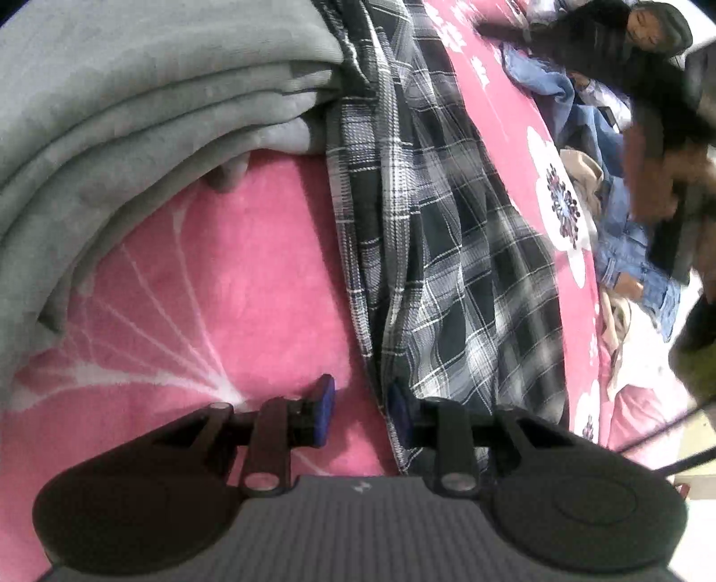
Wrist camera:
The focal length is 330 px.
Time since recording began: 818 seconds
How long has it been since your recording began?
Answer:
It has been 818 seconds since the recording began.
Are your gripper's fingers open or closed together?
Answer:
Open, with a gap
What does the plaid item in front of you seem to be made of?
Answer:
Woven fabric
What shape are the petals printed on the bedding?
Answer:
The petals are rounded, like wide ovals.
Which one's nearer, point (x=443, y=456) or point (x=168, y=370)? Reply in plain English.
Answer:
Between point (x=443, y=456) and point (x=168, y=370), the lens is nearest to point (x=443, y=456).
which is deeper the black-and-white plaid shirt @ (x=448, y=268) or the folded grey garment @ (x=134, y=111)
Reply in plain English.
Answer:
Comparing the black-and-white plaid shirt @ (x=448, y=268) with the folded grey garment @ (x=134, y=111), the object at greater depth is the black-and-white plaid shirt.
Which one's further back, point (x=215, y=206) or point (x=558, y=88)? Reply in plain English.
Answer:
Out of point (x=215, y=206) and point (x=558, y=88), the one further from the camera is point (x=558, y=88).
